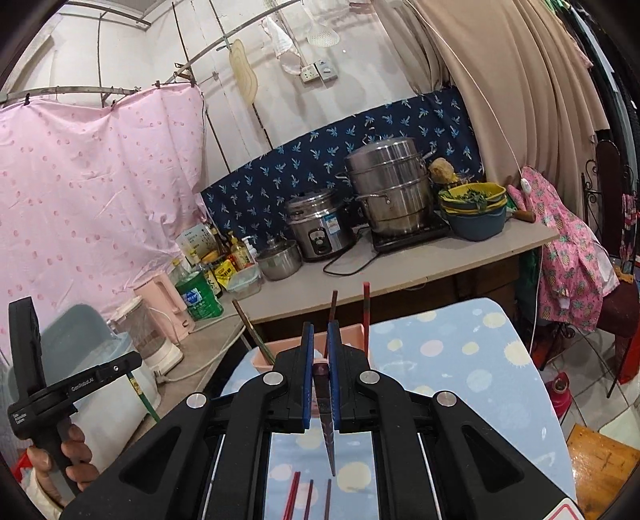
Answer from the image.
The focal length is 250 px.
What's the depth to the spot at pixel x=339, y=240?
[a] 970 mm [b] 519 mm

a

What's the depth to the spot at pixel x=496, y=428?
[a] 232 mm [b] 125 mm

a

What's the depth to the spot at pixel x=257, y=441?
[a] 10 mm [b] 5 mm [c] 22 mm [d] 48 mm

d

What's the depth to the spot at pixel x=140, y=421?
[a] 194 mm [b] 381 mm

b

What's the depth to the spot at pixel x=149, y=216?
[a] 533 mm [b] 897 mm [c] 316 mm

b

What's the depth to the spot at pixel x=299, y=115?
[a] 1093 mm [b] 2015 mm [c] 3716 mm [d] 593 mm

a

